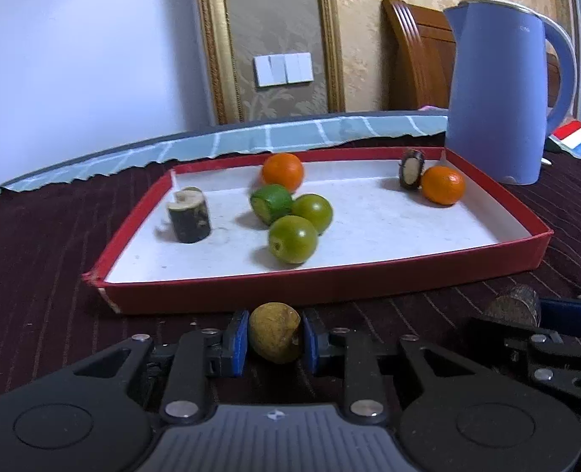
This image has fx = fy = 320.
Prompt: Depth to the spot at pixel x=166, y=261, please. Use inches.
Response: 9.3 in

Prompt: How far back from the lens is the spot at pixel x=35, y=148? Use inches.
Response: 27.7 in

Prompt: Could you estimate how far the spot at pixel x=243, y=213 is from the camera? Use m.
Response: 0.291 m

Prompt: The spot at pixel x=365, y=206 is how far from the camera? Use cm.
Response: 28.6 cm

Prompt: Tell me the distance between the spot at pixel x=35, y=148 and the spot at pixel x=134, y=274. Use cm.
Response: 87.2 cm

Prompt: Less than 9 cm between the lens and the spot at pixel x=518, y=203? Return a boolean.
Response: false

